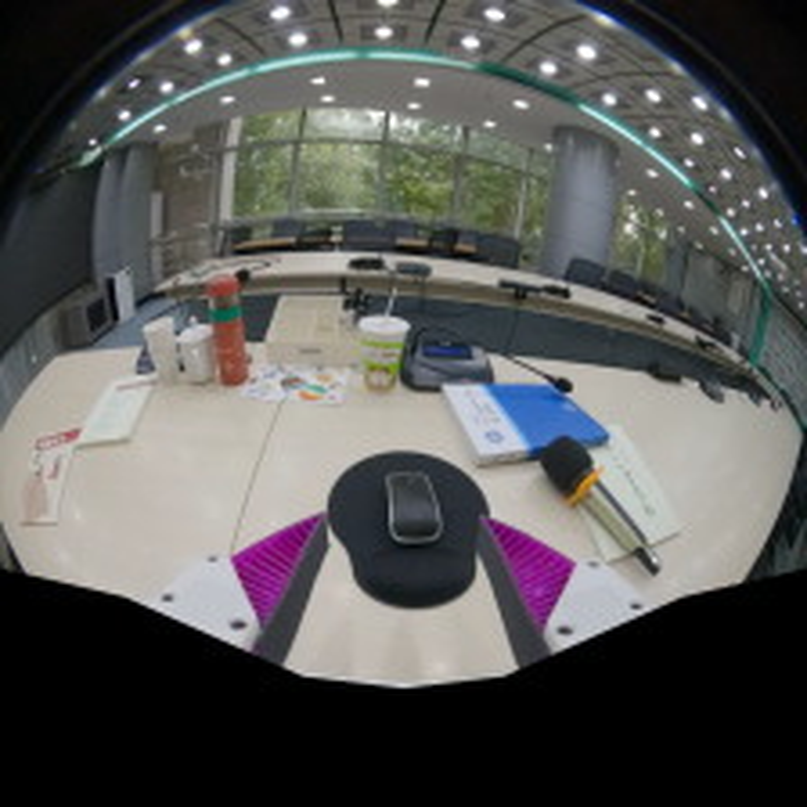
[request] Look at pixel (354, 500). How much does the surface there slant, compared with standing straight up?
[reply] ~89°
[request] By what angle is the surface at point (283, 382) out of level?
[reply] ~3°
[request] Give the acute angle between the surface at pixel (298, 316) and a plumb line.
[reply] ~61°
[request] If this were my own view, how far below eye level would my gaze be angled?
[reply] ~34°
